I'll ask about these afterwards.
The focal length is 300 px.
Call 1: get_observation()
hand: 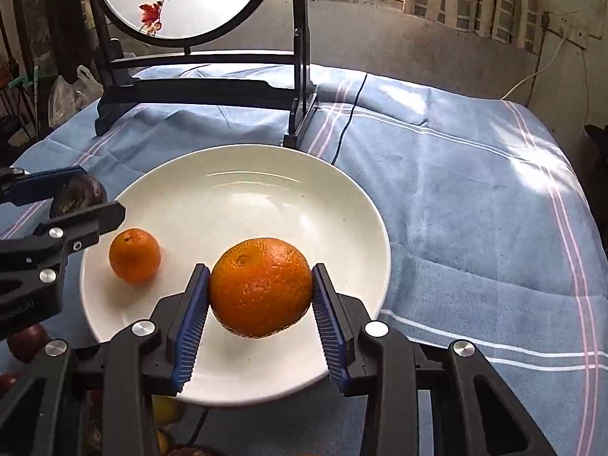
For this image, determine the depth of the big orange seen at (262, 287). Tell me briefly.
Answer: Estimated at 10.3 cm.
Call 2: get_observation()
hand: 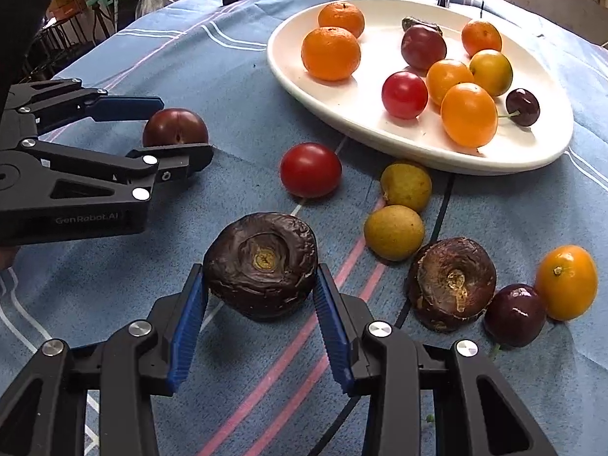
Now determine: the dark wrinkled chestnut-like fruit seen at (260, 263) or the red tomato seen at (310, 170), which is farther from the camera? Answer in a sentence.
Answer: I think the red tomato.
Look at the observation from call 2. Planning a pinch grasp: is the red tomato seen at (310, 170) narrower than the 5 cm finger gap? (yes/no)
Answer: Yes
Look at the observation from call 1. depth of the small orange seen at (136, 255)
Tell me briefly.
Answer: 22.1 cm from the camera.
